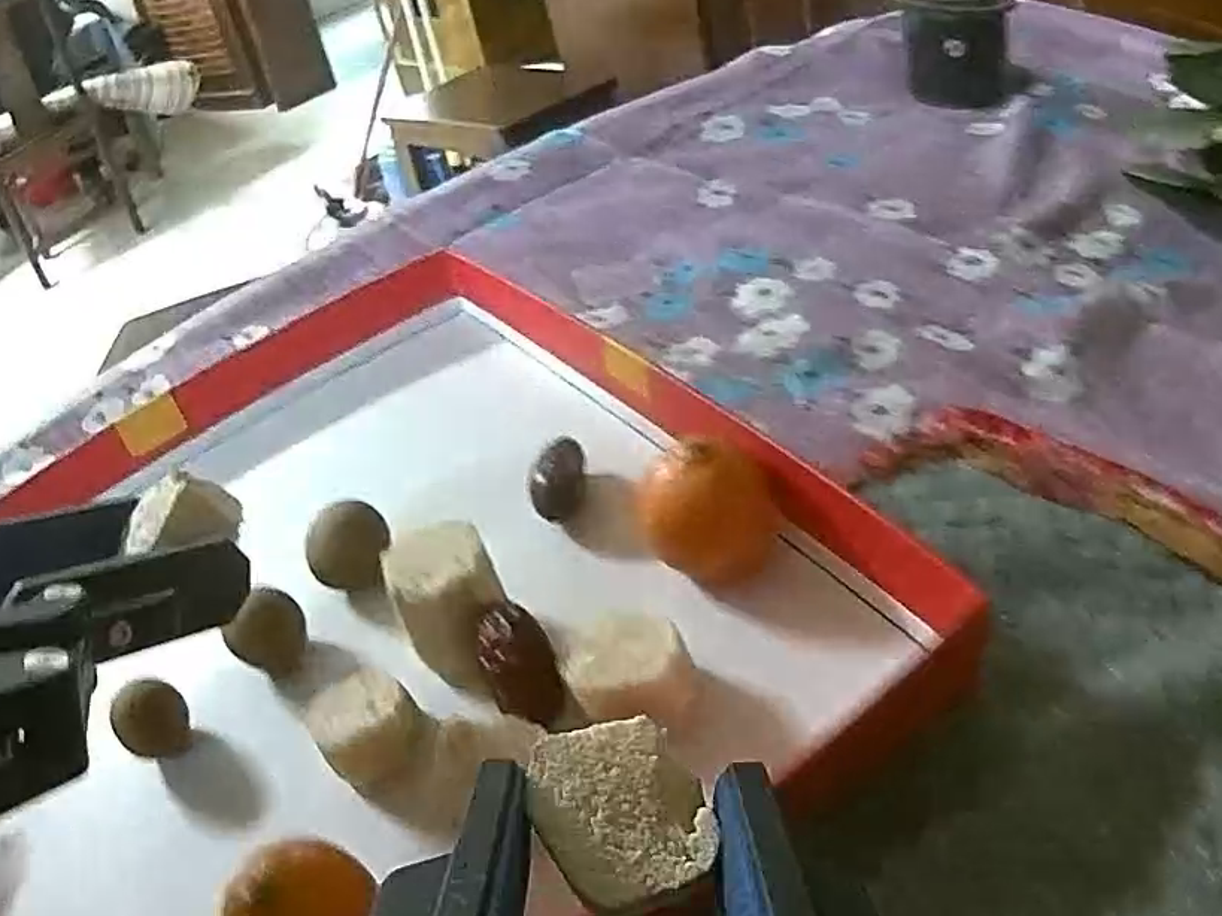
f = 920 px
<question>Which direction, right or left, would a robot push the orange seen at (300, 895) to get it to the pale dried slice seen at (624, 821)?</question>
<answer>Right.</answer>
<question>From this view, does the pale dried slice appear narrower than 1 centimetre? Return a boolean.</question>
<answer>False</answer>
